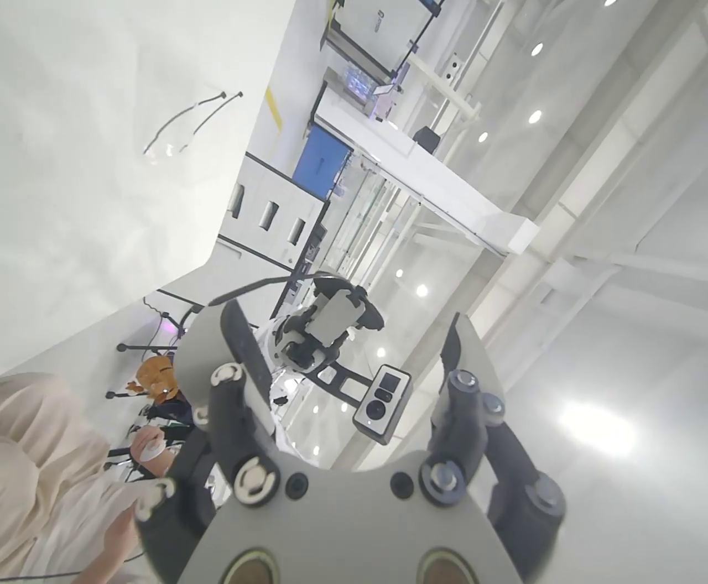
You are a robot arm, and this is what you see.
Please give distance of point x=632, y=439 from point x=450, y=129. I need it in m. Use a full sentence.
A straight line from point x=632, y=439 to point x=450, y=129 would be 5.276 meters long.
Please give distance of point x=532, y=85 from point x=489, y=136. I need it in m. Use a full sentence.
A straight line from point x=532, y=85 to point x=489, y=136 would be 0.858 meters long.
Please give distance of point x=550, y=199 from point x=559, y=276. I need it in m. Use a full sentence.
A straight line from point x=550, y=199 to point x=559, y=276 would be 1.088 meters long.
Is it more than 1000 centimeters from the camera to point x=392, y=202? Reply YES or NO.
NO
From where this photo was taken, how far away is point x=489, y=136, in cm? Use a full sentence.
In this image, the depth of point x=489, y=136 is roughly 439.1 centimeters.
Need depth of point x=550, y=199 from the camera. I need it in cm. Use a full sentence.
The depth of point x=550, y=199 is 348.3 centimeters.
